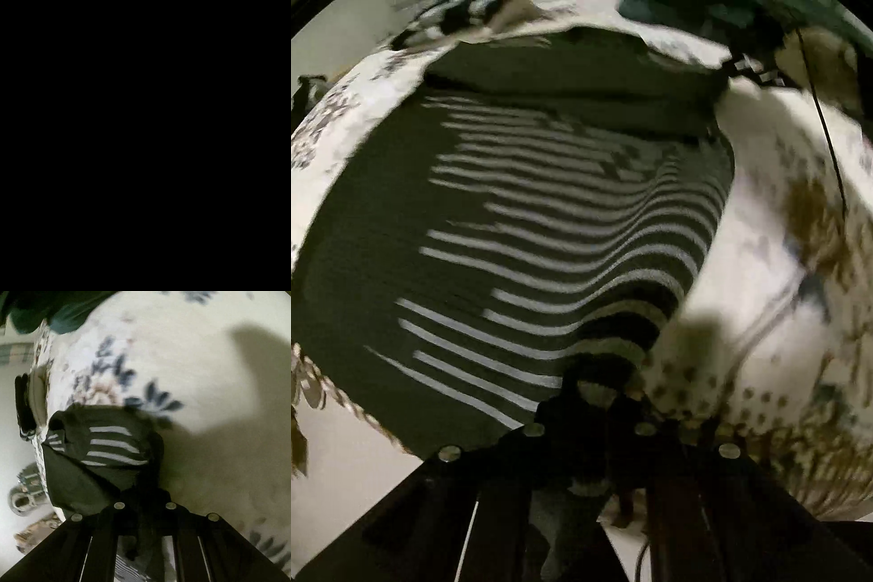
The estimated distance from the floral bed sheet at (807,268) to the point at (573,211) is 237 millimetres.
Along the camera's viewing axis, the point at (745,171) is 241 millimetres out.
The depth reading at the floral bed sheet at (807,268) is 209 millimetres.
